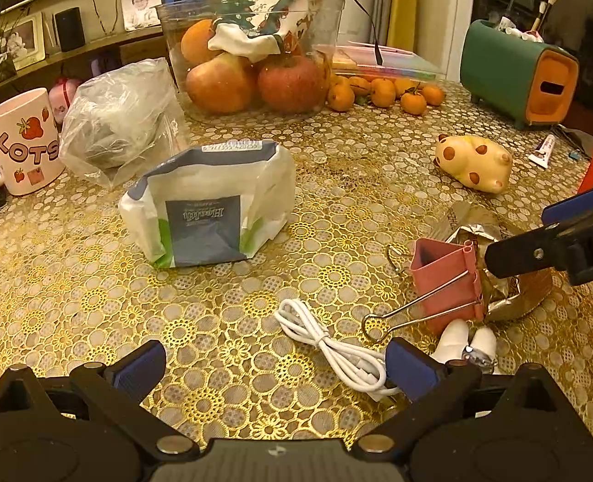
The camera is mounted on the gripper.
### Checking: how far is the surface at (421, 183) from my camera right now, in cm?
29.8

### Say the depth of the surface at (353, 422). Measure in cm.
14.6

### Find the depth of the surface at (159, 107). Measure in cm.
30.2

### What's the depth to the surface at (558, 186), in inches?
12.7

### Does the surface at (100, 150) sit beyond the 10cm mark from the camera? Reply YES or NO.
YES

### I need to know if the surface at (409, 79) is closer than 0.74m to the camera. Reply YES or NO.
YES

